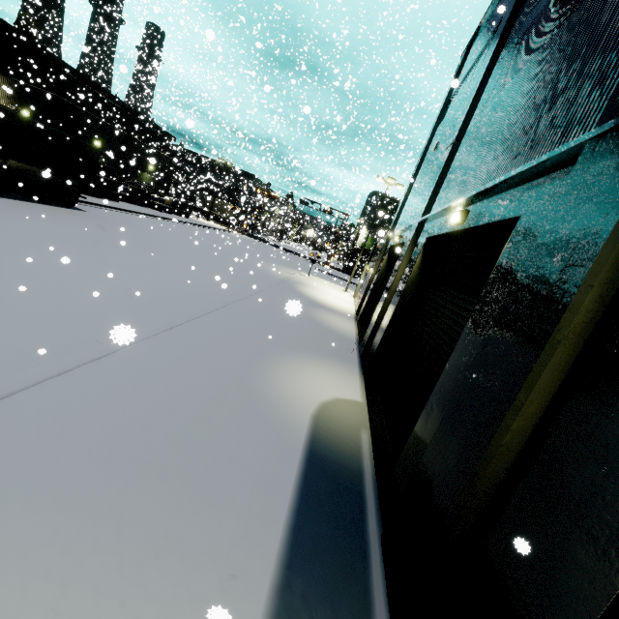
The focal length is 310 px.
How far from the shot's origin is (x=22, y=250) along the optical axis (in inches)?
370

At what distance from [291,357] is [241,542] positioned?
539 cm

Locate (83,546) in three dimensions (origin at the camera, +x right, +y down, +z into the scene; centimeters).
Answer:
(-194, 204, 265)

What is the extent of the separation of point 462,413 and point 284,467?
8.49 ft

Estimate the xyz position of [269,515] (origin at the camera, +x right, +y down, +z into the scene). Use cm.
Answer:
(-47, 240, 361)

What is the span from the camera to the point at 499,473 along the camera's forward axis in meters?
2.58

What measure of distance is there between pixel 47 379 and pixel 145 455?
1.94m

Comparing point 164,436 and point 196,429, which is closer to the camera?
point 164,436

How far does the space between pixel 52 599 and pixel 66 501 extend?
85cm

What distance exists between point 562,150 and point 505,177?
1190mm

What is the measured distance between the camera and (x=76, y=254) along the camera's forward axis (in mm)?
10945

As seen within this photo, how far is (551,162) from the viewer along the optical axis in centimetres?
346

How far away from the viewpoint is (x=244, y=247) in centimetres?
3559

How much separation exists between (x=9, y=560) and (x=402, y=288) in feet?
29.5

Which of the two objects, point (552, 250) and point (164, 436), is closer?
point (552, 250)

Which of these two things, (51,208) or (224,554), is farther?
(51,208)

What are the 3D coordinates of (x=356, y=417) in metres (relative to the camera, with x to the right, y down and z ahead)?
(1.00, 2.30, 6.60)

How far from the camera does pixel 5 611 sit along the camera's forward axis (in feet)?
7.03

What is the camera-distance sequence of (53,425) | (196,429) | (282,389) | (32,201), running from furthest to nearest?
(32,201)
(282,389)
(196,429)
(53,425)

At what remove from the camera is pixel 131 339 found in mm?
1719

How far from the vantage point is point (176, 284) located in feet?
39.0

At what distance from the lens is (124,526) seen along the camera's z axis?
115 inches

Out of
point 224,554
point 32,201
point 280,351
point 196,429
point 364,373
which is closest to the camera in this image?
point 224,554
